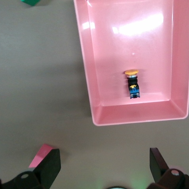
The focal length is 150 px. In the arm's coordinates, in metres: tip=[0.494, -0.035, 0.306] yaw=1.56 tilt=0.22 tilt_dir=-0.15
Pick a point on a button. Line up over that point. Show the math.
Button: pixel (133, 83)
Where the gripper would land: (113, 81)
Gap right in the picture ≈ 0.056 m
Gap up in the picture ≈ 0.003 m
Picture right, in the arm's axes = (cos(yaw), sin(yaw)) = (cos(1.56), sin(1.56)) = (0.011, 1.000)
Picture up, in the arm's axes = (-sin(yaw), cos(yaw)) = (-1.000, 0.011)
Move = gap right × picture right + gap up × picture up = 0.056 × (0.011, 1.000) + 0.003 × (-1.000, 0.011) = (-0.002, 0.056) m
New position = tip + move = (0.494, -0.035) + (-0.002, 0.056) = (0.492, 0.021) m
Distance to move = √((-0.002)² + 0.056²) = 0.056 m
Lined up before moving (within 0.02 m)? 0.056 ≥ 0.02, so no
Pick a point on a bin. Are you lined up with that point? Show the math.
Bin: pixel (87, 71)
Where the gripper would land: (113, 81)
Gap right in the picture ≈ -0.057 m
Gap up in the picture ≈ 0.049 m
Picture right, in the arm's axes = (cos(yaw), sin(yaw)) = (cos(1.56), sin(1.56)) = (0.011, 1.000)
Picture up, in the arm's axes = (-sin(yaw), cos(yaw)) = (-1.000, 0.011)
Move = gap right × picture right + gap up × picture up = -0.057 × (0.011, 1.000) + 0.049 × (-1.000, 0.011) = (-0.050, -0.056) m
New position = tip + move = (0.494, -0.035) + (-0.050, -0.056) = (0.444, -0.091) m
Distance to move = √((-0.050)² + (-0.056)²) = 0.075 m
Lined up (within 0.02 m)? 0.075 ≥ 0.02, so no
